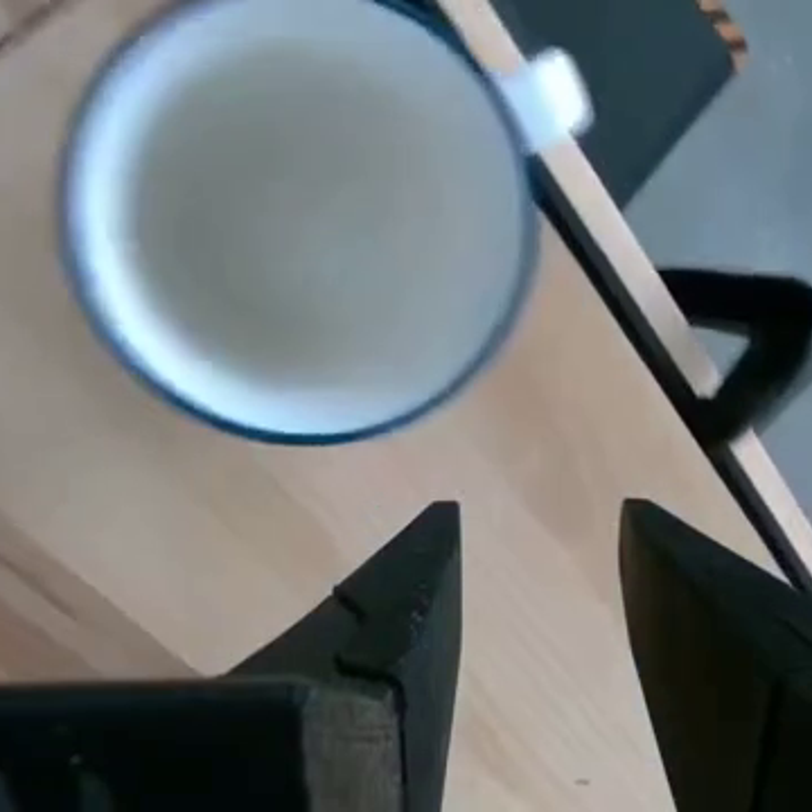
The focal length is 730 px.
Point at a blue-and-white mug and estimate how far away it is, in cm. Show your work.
Location: (301, 222)
Opposite edges: (69, 146), (530, 281)
Apparent size = √((530 − 69)² + (281 − 146)²) = 480 px
True size ≈ 8.5 cm
Distance from the camera = focal length × true size ÷ apparent size = 730 × 8.5 ÷ 480 = 12.9 cm
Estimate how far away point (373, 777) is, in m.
0.050
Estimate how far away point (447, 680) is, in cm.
8.6
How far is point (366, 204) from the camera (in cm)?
13.5
